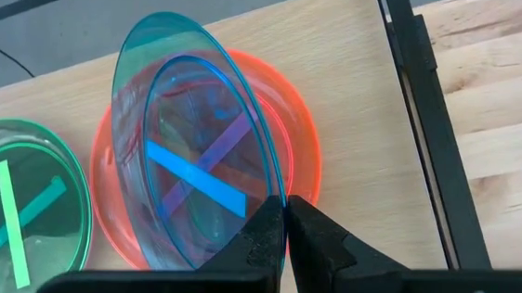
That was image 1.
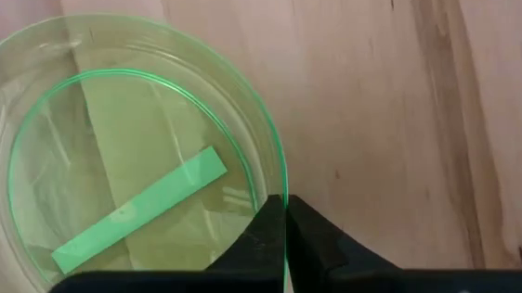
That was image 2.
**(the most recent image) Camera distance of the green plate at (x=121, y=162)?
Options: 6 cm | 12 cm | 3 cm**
12 cm

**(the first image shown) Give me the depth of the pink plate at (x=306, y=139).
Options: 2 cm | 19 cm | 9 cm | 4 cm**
19 cm

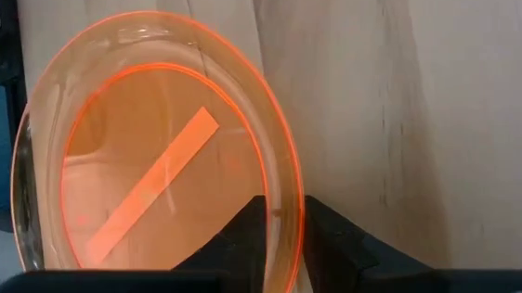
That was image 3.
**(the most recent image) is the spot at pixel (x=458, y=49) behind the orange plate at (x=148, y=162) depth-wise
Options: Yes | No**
No

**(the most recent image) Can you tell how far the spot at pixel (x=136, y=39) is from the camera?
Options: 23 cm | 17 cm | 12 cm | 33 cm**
12 cm

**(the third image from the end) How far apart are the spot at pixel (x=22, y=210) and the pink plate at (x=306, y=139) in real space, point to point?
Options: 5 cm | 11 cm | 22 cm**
22 cm

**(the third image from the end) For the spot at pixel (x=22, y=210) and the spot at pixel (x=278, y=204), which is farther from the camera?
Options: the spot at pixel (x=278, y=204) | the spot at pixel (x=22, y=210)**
the spot at pixel (x=22, y=210)

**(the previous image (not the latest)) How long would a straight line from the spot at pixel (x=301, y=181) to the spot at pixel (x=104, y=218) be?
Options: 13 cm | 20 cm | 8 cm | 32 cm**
8 cm

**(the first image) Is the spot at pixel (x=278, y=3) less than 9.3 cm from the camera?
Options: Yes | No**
No

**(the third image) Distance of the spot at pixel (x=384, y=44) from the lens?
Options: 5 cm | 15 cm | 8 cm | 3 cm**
8 cm

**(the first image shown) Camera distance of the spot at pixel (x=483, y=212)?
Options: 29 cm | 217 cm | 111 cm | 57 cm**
29 cm

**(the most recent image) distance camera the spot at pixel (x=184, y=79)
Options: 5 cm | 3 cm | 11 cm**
11 cm

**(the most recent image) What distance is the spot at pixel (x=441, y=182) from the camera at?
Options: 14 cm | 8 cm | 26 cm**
8 cm

